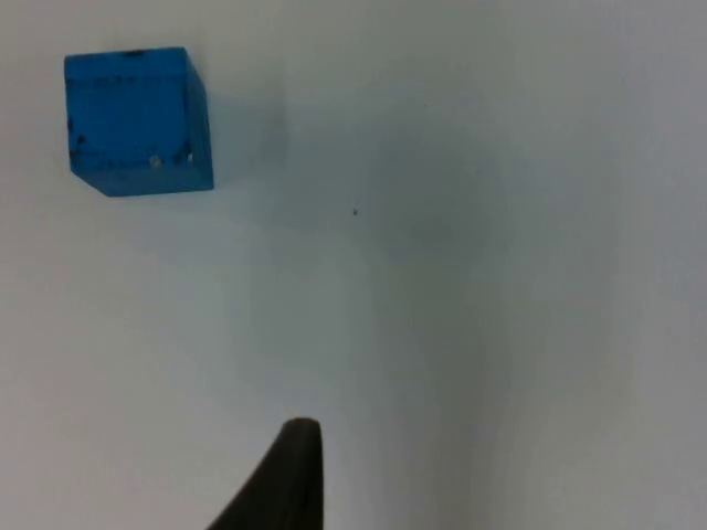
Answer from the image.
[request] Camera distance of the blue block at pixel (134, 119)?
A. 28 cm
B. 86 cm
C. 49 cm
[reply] A.
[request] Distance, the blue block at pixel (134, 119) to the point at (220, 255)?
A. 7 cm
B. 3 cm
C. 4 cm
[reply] A.
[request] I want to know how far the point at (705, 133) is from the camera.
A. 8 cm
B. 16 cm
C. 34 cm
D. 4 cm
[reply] C.
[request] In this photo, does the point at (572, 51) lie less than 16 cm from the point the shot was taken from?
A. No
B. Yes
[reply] A.
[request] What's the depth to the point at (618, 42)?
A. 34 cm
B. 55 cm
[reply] A.
